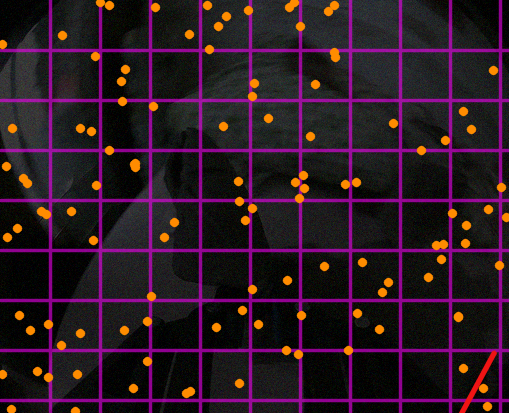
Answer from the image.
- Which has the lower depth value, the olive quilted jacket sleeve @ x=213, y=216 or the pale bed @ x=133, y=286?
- the olive quilted jacket sleeve
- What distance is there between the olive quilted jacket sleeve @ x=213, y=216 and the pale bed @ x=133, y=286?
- about 10.7 inches
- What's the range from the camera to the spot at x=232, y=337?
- about 2.6 inches
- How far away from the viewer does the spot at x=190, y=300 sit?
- about 10.3 inches
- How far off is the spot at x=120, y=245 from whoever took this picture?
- about 12.4 inches
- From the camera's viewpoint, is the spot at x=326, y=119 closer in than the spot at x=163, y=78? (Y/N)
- Y
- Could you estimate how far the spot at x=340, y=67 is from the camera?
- about 20.2 inches
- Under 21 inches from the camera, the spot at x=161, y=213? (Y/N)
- Y
